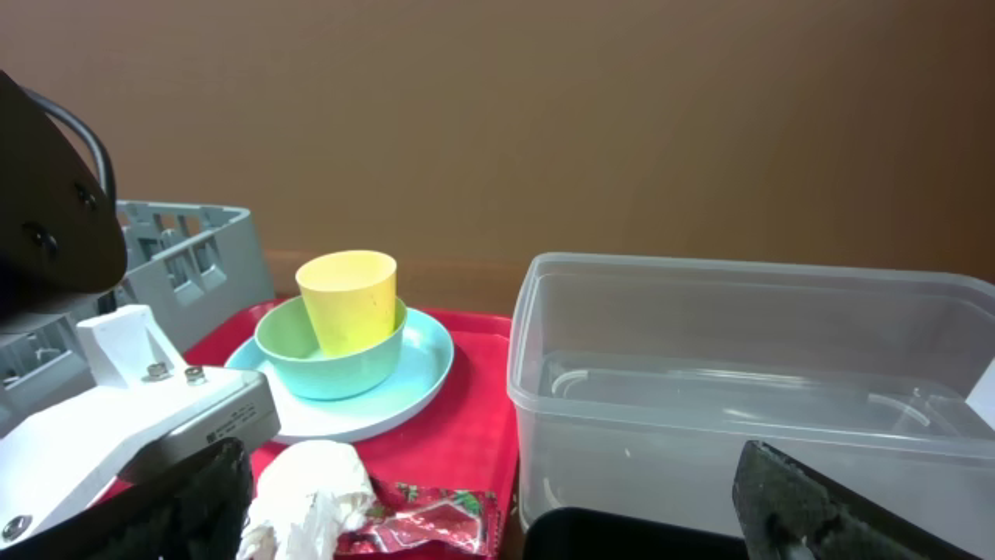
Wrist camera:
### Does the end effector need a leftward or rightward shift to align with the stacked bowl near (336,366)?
left

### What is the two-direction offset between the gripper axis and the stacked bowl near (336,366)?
11.2 centimeters left, then 13.4 centimeters down

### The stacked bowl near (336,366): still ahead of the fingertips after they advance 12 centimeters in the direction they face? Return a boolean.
true

